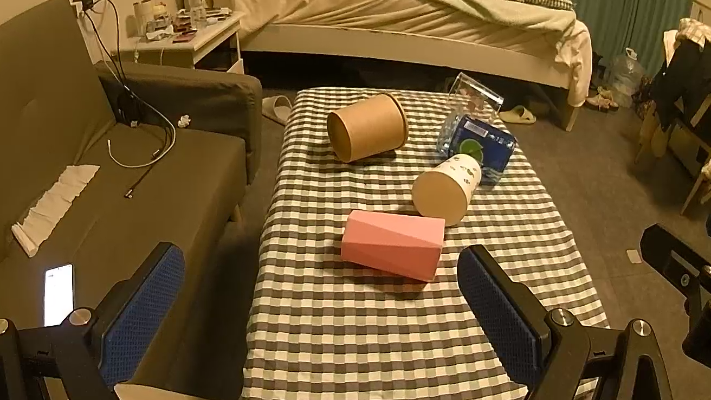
1. If this photo were printed on thin paper and viewed from the back against a light, which side would the blue cup near <482, 147> be on, left or right?
left
2. Measuring each object's horizontal distance from the right edge of the image, which is closer, the lit phone or the pink faceted cup near <392, 244>?
the pink faceted cup
3. Would a gripper entering from the left border of the photo reach the lit phone sooner than one entering from the right border?
yes
4. If this image were projected onto a thin translucent screen, which side of the blue cup near <482, 147> would the brown paper cup near <368, 128> seem to be on, left or right, to someone standing behind the screen?
right
5. Stretching a string straight from the camera to each, which of the pink faceted cup near <392, 244> or the lit phone needs less string?
the pink faceted cup
